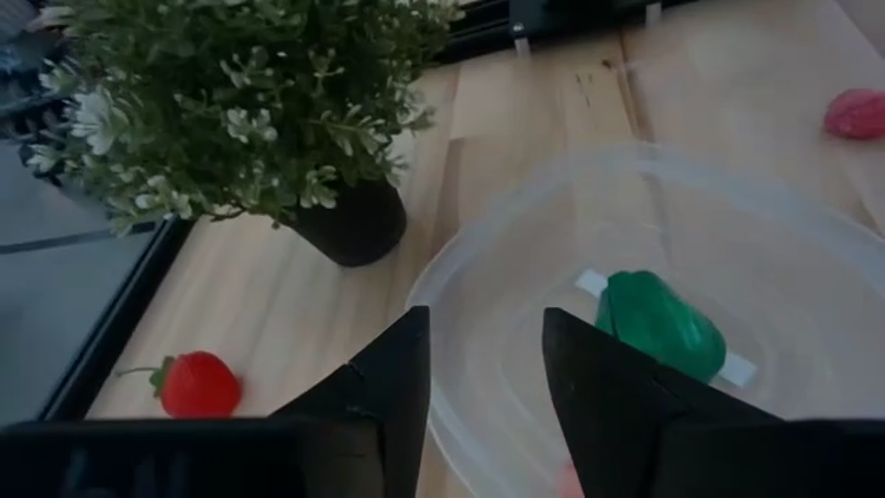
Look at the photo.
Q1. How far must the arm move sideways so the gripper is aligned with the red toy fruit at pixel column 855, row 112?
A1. 211 mm to the right.

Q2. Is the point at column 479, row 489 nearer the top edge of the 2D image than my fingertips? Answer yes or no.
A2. No.

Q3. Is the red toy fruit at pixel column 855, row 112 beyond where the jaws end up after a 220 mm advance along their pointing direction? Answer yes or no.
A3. No.

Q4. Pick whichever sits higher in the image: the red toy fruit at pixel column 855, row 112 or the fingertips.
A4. The red toy fruit at pixel column 855, row 112.

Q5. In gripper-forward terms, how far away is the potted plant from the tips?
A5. Around 96 mm.

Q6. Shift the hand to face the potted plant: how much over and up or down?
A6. 93 mm to the left; 53 mm up.

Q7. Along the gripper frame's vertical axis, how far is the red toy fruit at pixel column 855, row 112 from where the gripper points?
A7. 45 mm up.

